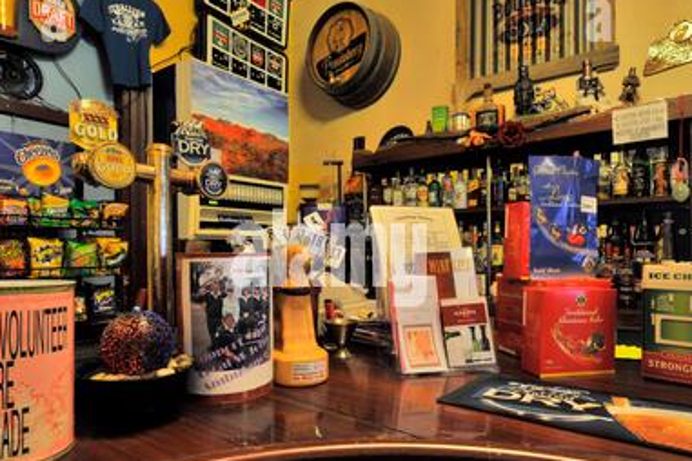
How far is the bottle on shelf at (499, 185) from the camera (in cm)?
272.6
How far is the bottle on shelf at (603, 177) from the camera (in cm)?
240.2
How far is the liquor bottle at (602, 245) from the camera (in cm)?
248.9
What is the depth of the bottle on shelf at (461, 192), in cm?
287.3
